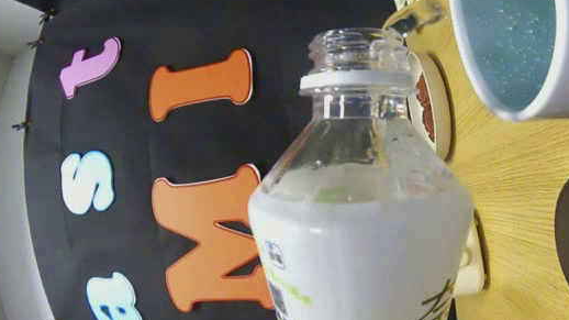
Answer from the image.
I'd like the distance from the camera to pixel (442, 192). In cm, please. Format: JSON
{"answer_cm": 7.6}
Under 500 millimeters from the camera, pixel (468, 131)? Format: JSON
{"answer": true}
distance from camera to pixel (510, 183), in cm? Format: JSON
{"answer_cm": 27.4}
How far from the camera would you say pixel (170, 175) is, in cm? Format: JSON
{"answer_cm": 82.1}
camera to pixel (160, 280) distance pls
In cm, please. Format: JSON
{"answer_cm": 80.2}
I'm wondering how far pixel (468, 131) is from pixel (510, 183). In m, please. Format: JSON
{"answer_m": 0.124}
